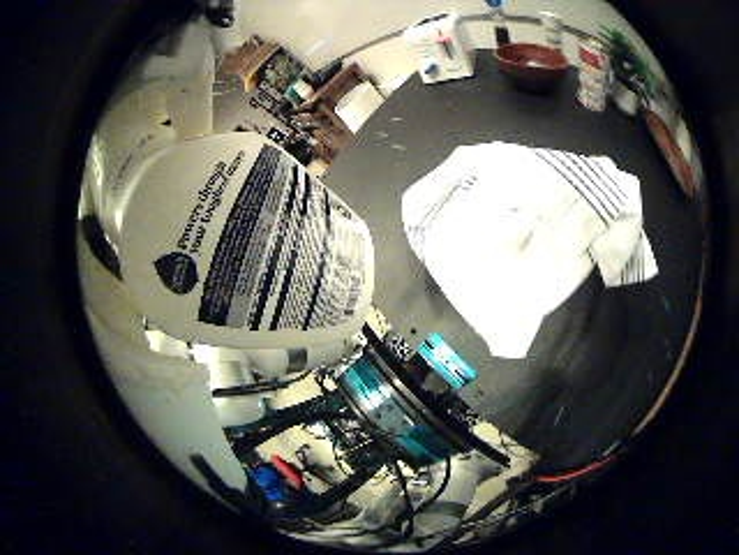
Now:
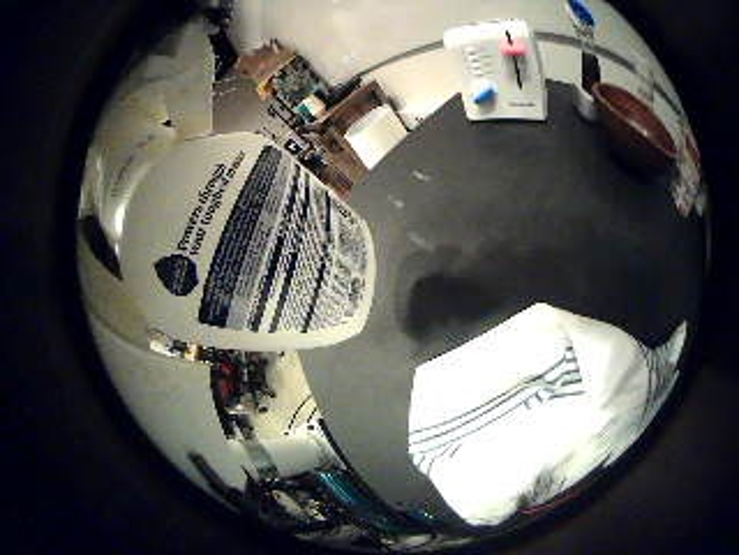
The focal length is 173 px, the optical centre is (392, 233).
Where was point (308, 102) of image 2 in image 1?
[296, 87]
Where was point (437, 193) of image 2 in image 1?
[405, 124]
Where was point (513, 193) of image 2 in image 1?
[446, 115]
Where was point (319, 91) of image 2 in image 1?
[305, 76]
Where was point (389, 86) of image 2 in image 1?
[368, 66]
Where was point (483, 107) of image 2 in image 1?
[431, 75]
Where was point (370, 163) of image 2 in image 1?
[355, 128]
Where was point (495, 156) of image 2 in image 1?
[438, 101]
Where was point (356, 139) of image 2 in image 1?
[344, 112]
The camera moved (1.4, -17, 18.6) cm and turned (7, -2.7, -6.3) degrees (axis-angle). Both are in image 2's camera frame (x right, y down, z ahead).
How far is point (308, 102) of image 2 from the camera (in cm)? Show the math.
Match in image 1: (296, 87)
Lens distortion: too large to triangulate
Depth ≈ 88.3 cm
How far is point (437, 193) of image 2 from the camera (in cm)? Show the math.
Match in image 1: (405, 124)
Lens distortion: too large to triangulate
Depth ≈ 26.2 cm
